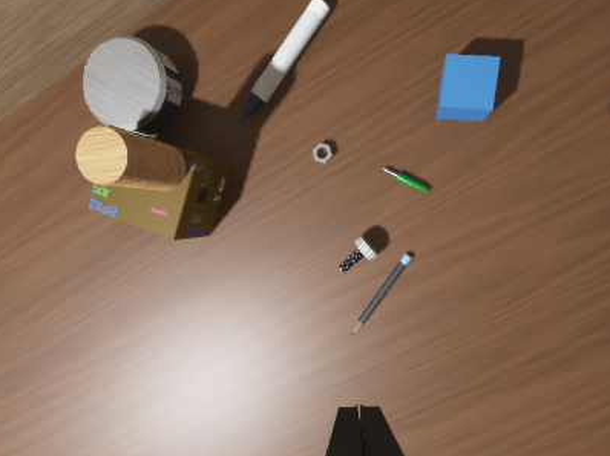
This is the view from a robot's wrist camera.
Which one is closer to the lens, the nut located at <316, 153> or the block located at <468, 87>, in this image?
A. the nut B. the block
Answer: B. the block
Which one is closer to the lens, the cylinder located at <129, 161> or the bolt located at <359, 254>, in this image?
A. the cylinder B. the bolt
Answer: A. the cylinder
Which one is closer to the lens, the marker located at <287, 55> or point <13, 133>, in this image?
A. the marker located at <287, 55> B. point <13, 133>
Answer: A. the marker located at <287, 55>
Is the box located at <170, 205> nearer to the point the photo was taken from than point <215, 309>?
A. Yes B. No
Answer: A. Yes
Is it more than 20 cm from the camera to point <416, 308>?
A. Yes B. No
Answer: A. Yes
